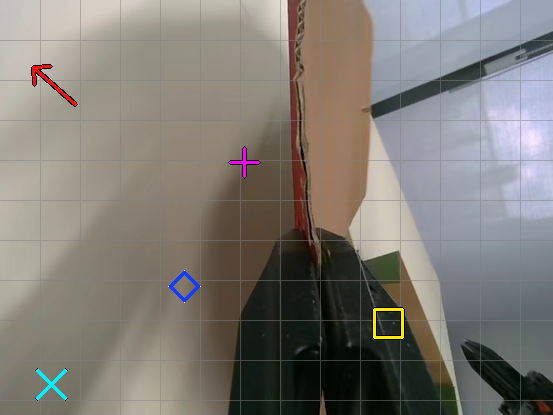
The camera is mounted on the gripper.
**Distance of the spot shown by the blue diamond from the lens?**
5.7 inches

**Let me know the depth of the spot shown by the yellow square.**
2.4 inches

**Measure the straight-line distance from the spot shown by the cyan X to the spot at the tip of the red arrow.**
4.0 inches

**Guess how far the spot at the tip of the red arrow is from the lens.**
4.5 inches

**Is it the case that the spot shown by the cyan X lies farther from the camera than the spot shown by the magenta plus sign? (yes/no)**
no

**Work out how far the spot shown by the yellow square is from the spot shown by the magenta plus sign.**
6.5 inches

